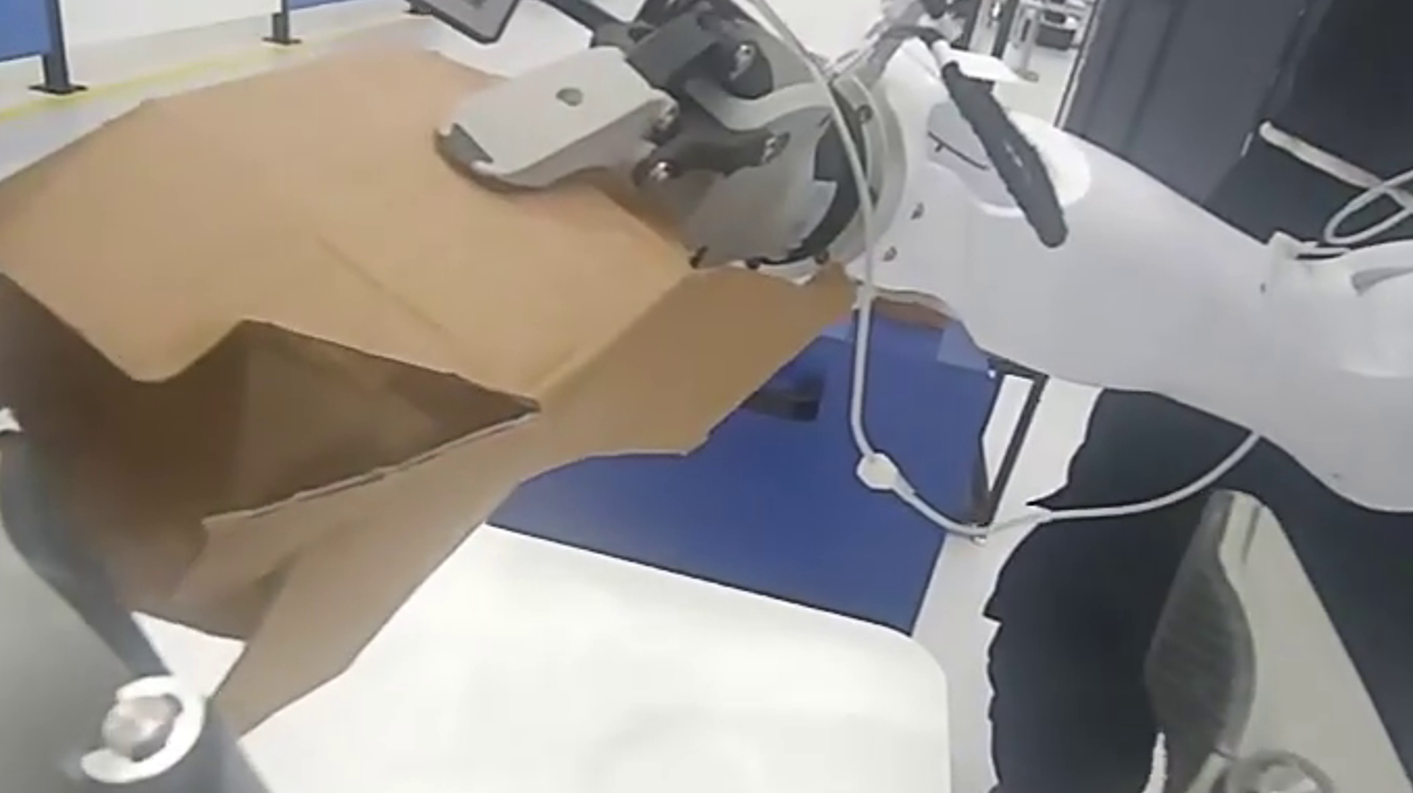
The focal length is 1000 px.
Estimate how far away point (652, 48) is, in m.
0.224
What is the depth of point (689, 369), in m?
0.253
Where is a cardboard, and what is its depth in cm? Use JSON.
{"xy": [284, 354], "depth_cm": 14.0}
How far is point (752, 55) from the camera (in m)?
0.236
